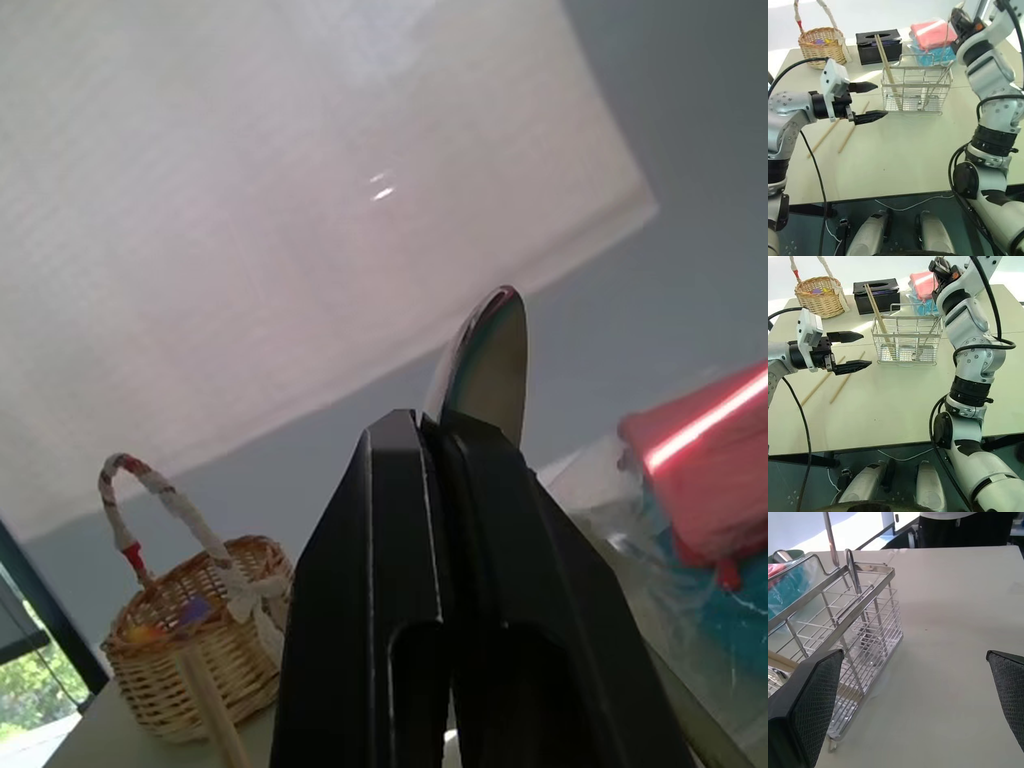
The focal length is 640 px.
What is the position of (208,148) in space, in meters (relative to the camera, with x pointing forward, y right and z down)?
(0.793, -0.223, -0.300)

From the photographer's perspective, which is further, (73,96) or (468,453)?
(73,96)

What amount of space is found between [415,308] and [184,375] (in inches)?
13.67

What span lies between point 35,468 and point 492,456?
1.12 meters

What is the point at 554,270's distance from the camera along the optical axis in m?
0.78

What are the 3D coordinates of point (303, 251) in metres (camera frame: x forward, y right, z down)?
(0.819, -0.105, -0.172)

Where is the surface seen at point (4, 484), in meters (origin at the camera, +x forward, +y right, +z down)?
(1.041, -0.654, 0.174)

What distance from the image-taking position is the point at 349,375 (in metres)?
0.87

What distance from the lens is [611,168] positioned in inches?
28.74

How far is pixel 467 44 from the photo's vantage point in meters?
0.71

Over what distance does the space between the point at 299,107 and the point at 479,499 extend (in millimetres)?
777

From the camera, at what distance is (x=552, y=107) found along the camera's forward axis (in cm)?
71.9

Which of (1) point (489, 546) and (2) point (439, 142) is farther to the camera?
(2) point (439, 142)

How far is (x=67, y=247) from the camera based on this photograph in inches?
34.06

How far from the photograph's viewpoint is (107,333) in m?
0.90

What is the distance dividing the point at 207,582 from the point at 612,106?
68.4 centimetres

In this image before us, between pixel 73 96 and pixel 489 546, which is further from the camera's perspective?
pixel 73 96

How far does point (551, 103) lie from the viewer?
0.72 meters

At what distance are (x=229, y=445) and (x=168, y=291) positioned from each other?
0.791ft

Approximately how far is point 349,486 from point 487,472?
1.6cm

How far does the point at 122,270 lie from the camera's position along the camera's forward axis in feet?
2.83
